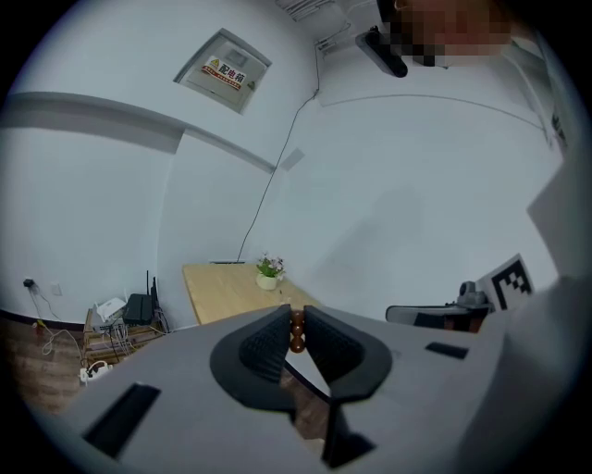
1. Which is closer to the camera if you compare the white wall @ 417,184 and the spot at 260,183?
the white wall @ 417,184
2. How far does the camera sit from the spot at 261,293?
0.711 meters
3. The spot at 278,279 vs the spot at 297,232: is the first one farther from the camera?
nope
4. How far is it from the white wall @ 417,184 over to the spot at 309,228?
0.679 meters
5. Which has the lower depth value, the spot at 390,343 or the spot at 309,228?
the spot at 390,343
6. Determine whether the spot at 393,159 is positioned at a distance of less than 0.32 meters from the camera.
nope
7. Could you work out the distance between the spot at 390,343 and the spot at 260,183?
1.130 meters
8. How much distance lies between the spot at 278,279 and the spot at 297,232, point to point?
0.371 meters
